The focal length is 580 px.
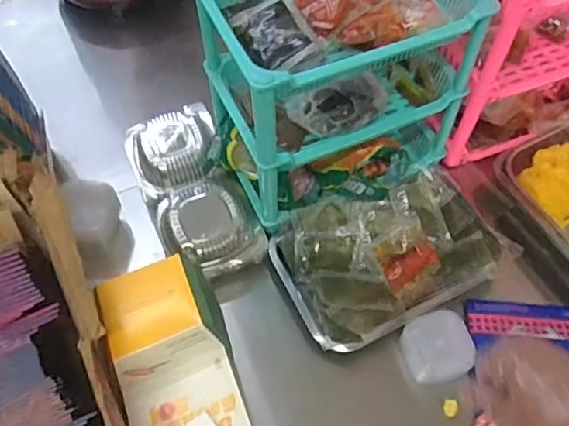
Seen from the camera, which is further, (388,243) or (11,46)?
(11,46)

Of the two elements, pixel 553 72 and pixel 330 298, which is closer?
pixel 330 298

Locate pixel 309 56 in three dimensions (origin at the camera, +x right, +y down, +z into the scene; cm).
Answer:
(2.7, -16.8, 61.4)

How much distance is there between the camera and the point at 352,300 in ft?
2.591

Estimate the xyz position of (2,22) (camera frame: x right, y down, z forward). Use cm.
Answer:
(-53.1, -36.2, 112.3)

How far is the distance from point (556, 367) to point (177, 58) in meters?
0.920

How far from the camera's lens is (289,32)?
24.56 inches

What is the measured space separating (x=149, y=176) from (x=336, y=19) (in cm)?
36.2

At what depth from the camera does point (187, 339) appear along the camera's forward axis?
0.578 meters

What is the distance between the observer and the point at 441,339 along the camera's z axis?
0.751 metres

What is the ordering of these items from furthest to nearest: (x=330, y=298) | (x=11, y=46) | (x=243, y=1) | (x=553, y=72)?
1. (x=11, y=46)
2. (x=553, y=72)
3. (x=330, y=298)
4. (x=243, y=1)

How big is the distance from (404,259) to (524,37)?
0.378 m

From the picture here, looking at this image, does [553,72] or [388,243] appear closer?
[388,243]

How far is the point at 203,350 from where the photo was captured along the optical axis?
1.962 feet

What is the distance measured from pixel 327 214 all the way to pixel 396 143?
5.96 inches

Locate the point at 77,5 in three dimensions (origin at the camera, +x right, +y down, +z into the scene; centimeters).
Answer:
(-40.0, -40.2, 113.8)

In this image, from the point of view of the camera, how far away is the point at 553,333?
755 mm

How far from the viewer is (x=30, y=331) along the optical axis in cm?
61.2

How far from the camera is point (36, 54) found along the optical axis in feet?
3.723

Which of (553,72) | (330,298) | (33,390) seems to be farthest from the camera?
(553,72)

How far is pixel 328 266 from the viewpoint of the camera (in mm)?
797

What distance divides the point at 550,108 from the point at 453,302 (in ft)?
1.159

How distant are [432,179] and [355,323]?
0.805 ft
